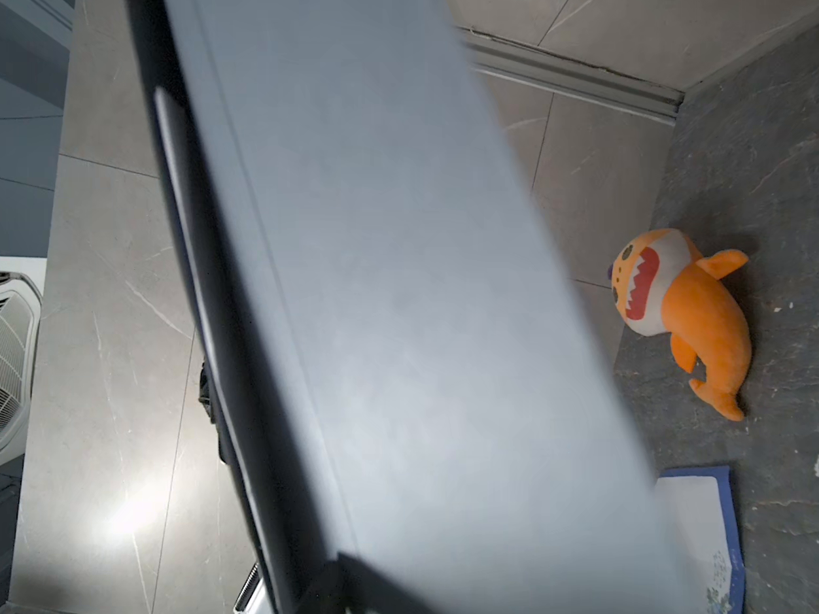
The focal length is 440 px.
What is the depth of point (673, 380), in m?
0.55
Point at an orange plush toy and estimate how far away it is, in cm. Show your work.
Position in the image: (670, 294)
Opposite edges: (636, 239), (751, 355)
Size in pixels = √((751 - 636)² + (355 - 239)²) = 163 px
True size ≈ 17.1 cm
Depth = focal length · true size / size in pixels = 440 · 17.1 / 163 = 46.2 cm
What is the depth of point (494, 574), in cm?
6.6
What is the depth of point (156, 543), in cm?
74.1
